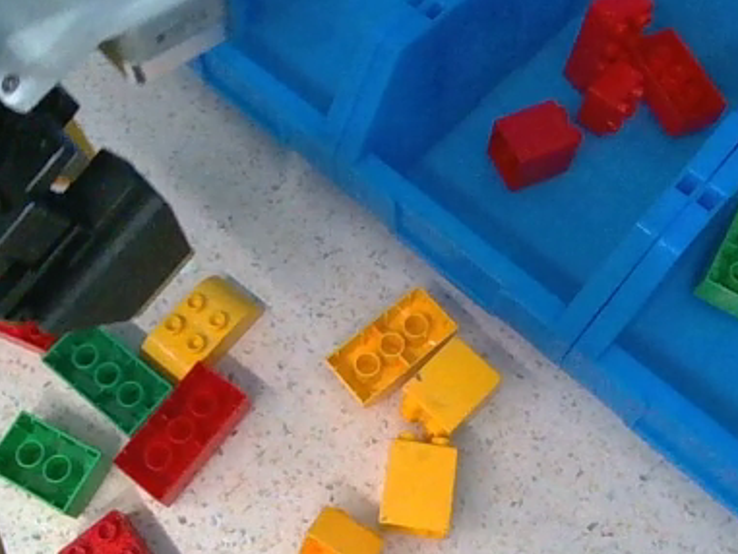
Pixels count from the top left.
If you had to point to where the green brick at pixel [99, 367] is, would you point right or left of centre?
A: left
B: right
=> A
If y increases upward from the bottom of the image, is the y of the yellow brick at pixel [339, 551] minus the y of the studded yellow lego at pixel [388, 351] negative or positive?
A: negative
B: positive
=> A
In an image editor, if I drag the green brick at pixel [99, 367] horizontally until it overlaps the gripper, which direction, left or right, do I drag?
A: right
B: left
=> A
